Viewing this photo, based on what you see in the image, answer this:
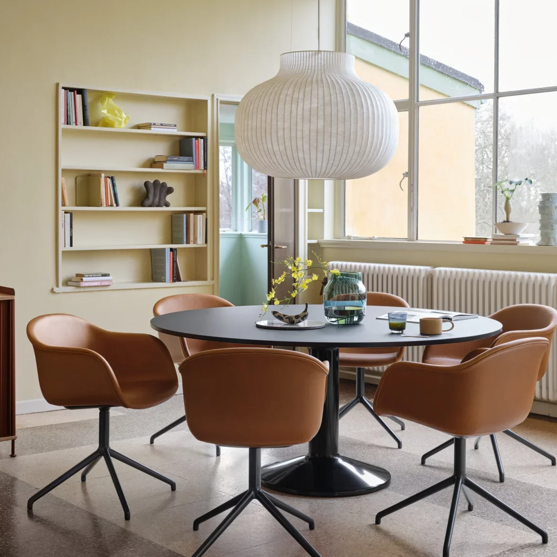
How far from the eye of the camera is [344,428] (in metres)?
5.27

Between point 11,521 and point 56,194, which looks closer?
point 11,521

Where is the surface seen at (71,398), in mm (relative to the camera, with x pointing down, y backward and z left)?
(546, -3738, 936)

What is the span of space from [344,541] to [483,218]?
348 cm

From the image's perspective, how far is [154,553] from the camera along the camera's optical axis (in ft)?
10.7

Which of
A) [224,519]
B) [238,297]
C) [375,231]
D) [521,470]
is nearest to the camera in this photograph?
[224,519]

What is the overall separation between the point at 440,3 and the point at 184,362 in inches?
176

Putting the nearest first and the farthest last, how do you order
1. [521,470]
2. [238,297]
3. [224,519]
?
[224,519]
[521,470]
[238,297]

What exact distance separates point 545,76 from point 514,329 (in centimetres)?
216

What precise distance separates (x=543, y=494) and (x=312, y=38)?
4.40 metres

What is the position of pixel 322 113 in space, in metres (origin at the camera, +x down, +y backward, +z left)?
(-0.78, -3.89, -0.21)

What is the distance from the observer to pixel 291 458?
444 centimetres

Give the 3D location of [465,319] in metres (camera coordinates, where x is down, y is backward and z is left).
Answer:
(0.21, -4.23, -0.95)

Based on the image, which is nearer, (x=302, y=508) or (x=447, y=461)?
(x=302, y=508)

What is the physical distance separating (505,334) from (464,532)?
35.3 inches

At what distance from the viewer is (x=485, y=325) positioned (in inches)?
158

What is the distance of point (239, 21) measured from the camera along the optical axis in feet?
21.6

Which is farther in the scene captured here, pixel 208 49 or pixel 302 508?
pixel 208 49

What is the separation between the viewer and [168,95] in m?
6.19

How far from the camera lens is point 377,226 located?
23.0ft

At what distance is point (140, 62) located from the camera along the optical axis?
6.07 metres

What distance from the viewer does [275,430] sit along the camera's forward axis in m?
3.15

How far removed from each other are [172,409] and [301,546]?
8.43 feet
